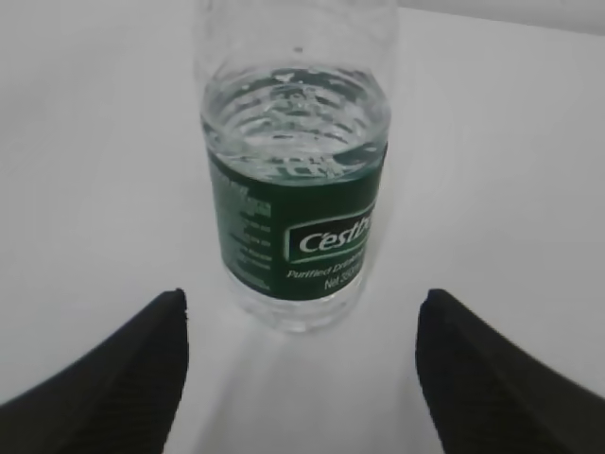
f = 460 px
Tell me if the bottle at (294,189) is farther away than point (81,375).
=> Yes.
